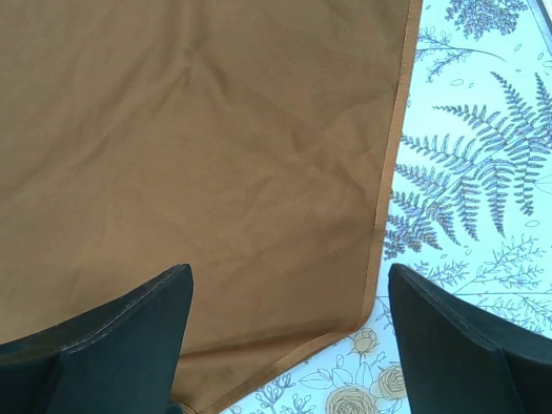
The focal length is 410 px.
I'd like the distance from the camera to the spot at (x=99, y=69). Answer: 315 millimeters
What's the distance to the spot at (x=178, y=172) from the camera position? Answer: 313 millimeters
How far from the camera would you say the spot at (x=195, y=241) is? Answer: 315 millimeters
